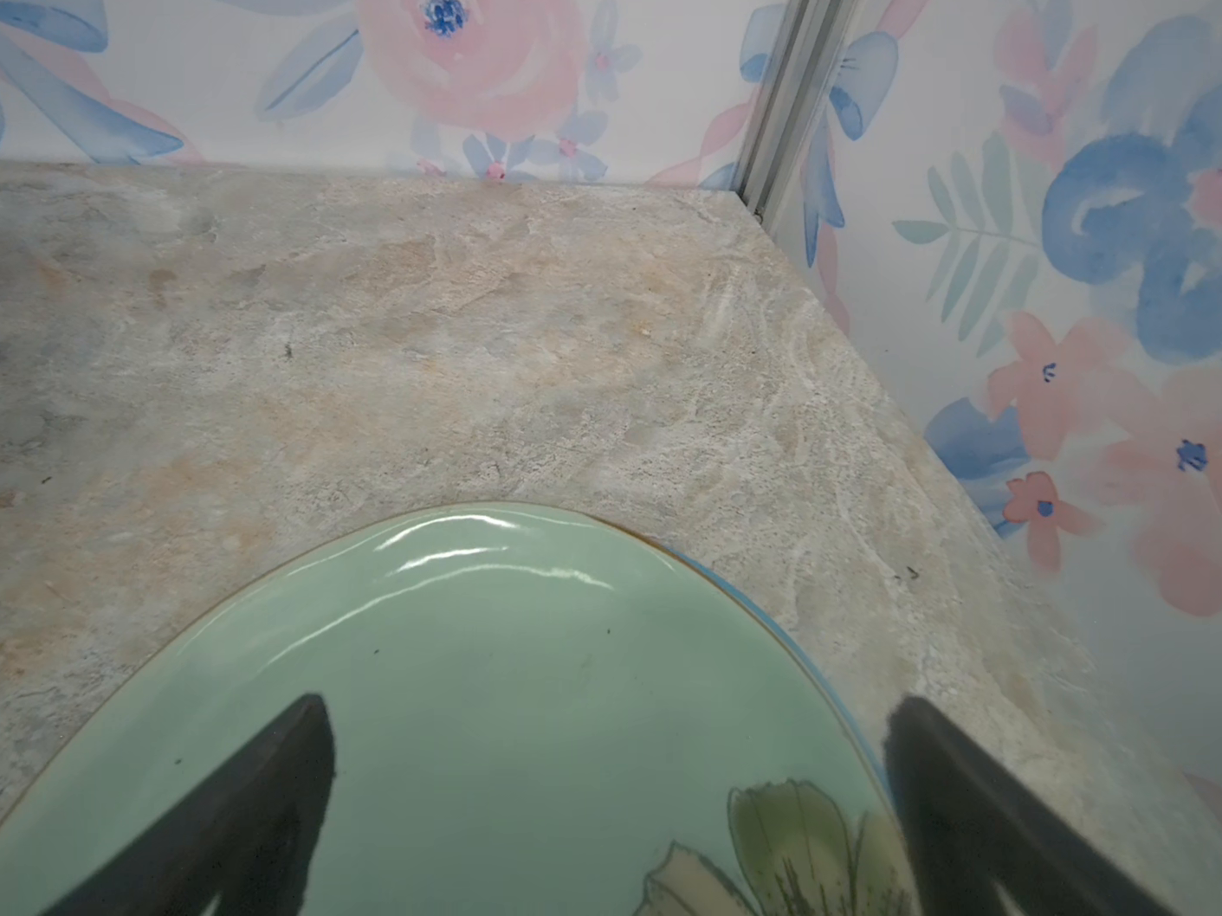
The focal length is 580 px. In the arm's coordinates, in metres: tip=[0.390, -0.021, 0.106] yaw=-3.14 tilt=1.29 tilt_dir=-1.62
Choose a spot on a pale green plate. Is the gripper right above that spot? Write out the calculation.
Pale green plate: pixel (600, 751)
Spot straight below the gripper: (553, 851)
Gap right in the image ≈ 0.012 m
Gap up in the image ≈ 0.021 m
Image right, in the arm's axes = (cos(yaw), sin(yaw)) = (cos(-3.14), sin(-3.14)) = (-1.000, -0.002)
Image up, in the arm's axes = (-sin(yaw), cos(yaw)) = (0.002, -1.000)
Move = gap right * image right + gap up * image up = 0.012 * (-1.000, -0.002) + 0.021 * (0.002, -1.000) = (-0.012, -0.021) m
Target = tip + move = (0.390, -0.021) + (-0.012, -0.021) = (0.378, -0.042) m
Distance to move = sqrt((-0.012)^2 + (-0.021)^2) = 0.024 m
Lined up (within 0.02 m)? 0.024 >= 0.02, so no
